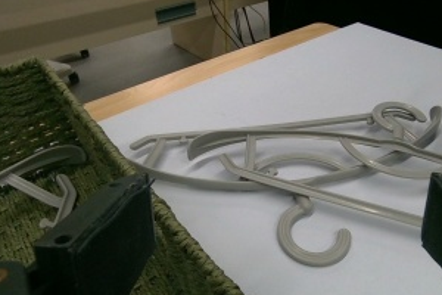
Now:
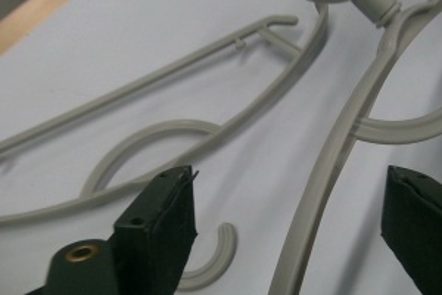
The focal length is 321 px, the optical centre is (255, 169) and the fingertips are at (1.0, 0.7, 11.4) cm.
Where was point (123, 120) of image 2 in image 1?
[273, 145]
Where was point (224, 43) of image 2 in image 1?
[359, 118]
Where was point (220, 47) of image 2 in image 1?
[355, 120]
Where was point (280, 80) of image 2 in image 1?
[399, 152]
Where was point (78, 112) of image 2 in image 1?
[244, 130]
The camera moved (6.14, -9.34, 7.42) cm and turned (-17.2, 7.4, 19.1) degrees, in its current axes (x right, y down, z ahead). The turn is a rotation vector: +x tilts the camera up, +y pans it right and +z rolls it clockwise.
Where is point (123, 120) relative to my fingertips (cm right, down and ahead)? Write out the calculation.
Match in image 1: (273, 145)
Lens distortion: small
Corrected for the turn = (273, 145) rotated by (17.2, -7.4, -19.1) degrees = (205, 46)
Shift in x = 205 - 123 = 82 px
Pixels from centre = 205 - 255 = -50 px
Depth = (focal length * move right - pixels from centre * move ahead) / shift = (321 * 6.14 - (-50) * 7.42) / 82 = (1970.94 - (-371)) / 82 = 2341.94 / 82 = 28.6 cm
Right of the camera = (x - centre x) * depth / focal length = (123 - 255) * 28.6 / 321 = -11.8 cm
Down from the camera = (y - centre y) * depth / focal length = (120 - 169) * 28.6 / 321 = -4.4 cm
Offset = (right, down, depth) - fingertips = (-11.8, -4.4, 28.6) - (1.0, 0.7, 11.4) = (-12.8, -5.1, 17.2) cm
Between the fingers? no
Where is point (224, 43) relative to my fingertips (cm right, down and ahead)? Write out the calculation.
Match in image 1: (359, 118)
Lens distortion: small
Corrected for the turn = (359, 118) rotated by (17.2, -7.4, -19.1) degrees = (284, -13)
Shift in x = 284 - 224 = 60 px
Pixels from centre = 284 - 255 = 29 px
Depth = (focal length * move right - pixels from centre * move ahead) / shift = (321 * 6.14 - 29 * 7.42) / 60 = (1970.94 - 215.18) / 60 = 1755.76 / 60 = 29.3 cm
Right of the camera = (x - centre x) * depth / focal length = (224 - 255) * 29.3 / 321 = -2.8 cm
Down from the camera = (y - centre y) * depth / focal length = (43 - 169) * 29.3 / 321 = -11.5 cm
Offset = (right, down, depth) - fingertips = (-2.8, -11.5, 29.3) - (1.0, 0.7, 11.4) = (-3.8, -12.2, 17.9) cm
Between the fingers? no
